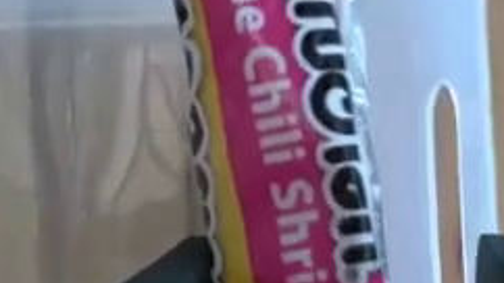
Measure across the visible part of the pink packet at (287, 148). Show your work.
Actual size ~ 2.3 cm
Edge pixels: (197, 155), (367, 142)
Size in pixels = sqrt((367 - 197)**2 + (155 - 142)**2) = 170 px
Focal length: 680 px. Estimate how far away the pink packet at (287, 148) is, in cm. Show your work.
Distance from the camera = focal length * actual size / size in pixels = 680 * 2.3 / 170 = 9.2 cm
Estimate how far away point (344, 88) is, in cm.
9.2
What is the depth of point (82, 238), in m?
0.202
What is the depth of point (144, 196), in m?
0.204
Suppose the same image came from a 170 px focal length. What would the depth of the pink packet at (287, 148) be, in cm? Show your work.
Distance from the camera = focal length * actual size / size in pixels = 170 * 2.3 / 170 = 2.3 cm
